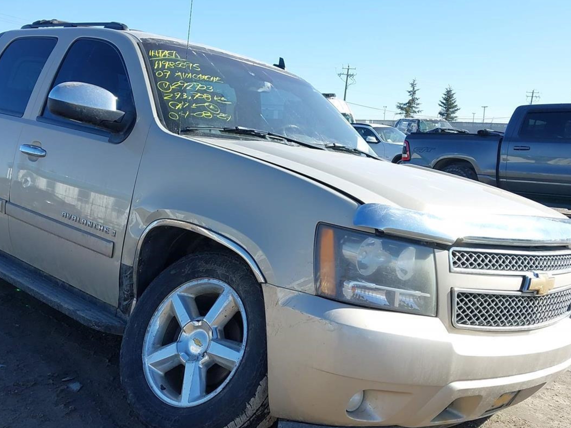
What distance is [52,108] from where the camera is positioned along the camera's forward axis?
332 cm

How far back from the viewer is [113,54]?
12.4 ft

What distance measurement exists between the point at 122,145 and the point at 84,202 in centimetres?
37

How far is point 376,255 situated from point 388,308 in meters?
0.20

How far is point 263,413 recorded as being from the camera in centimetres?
261

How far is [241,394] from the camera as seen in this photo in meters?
2.58

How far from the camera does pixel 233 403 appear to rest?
259 centimetres

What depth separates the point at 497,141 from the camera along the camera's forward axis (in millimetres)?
12228

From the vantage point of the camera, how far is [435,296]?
2.49 m

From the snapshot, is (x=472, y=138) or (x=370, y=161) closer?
(x=370, y=161)

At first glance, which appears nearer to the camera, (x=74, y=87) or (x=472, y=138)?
(x=74, y=87)

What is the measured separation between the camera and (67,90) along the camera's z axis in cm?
327

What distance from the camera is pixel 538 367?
2.81m

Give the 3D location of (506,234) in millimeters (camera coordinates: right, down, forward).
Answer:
(871, 85, 2705)

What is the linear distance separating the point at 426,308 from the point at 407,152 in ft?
35.3

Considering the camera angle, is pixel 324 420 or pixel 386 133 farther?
pixel 386 133

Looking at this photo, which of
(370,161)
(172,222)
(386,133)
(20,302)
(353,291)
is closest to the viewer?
(353,291)

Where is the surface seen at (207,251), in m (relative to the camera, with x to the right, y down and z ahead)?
(-0.36, 0.17, 3.02)

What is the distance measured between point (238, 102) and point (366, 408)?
1.94 m

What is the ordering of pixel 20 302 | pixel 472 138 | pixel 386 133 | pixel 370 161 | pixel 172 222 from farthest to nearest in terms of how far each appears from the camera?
1. pixel 386 133
2. pixel 472 138
3. pixel 20 302
4. pixel 370 161
5. pixel 172 222

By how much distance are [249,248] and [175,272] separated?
1.65 ft

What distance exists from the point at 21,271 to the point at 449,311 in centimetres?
268

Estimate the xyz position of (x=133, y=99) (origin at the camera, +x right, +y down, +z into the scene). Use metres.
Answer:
(-0.80, -0.60, 3.47)
